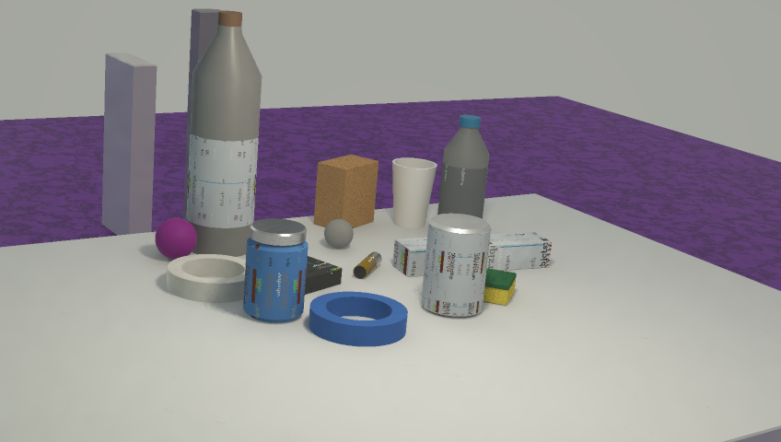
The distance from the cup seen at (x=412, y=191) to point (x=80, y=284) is 0.5 m.
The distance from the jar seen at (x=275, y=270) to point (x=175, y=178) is 3.9 m.
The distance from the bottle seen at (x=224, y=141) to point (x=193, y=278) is 0.2 m.
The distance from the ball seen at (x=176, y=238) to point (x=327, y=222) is 0.3 m.
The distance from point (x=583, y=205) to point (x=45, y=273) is 4.0 m.
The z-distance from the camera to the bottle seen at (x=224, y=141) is 1.6 m.
